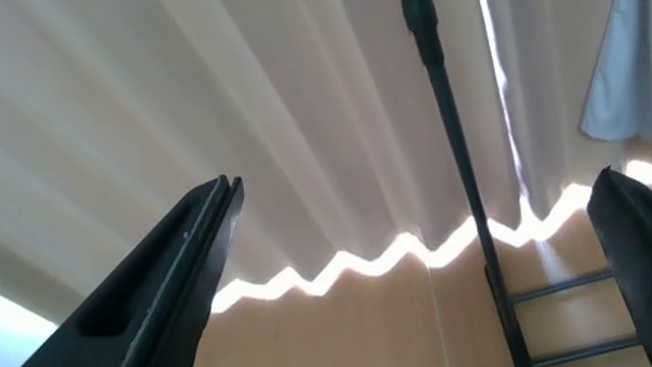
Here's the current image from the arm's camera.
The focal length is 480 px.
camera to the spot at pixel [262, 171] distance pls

1054 millimetres

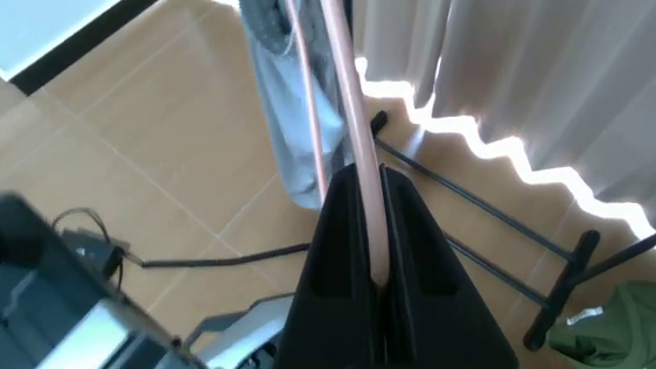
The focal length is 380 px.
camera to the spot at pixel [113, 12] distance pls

1610 millimetres

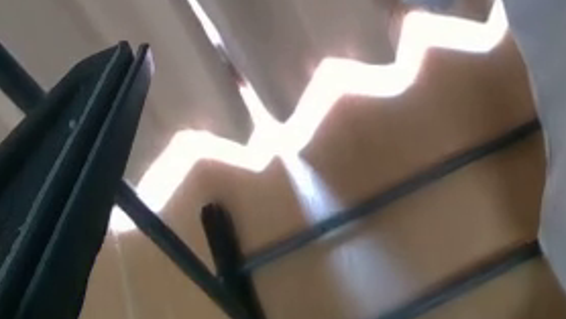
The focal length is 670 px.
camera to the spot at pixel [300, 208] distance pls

971 millimetres

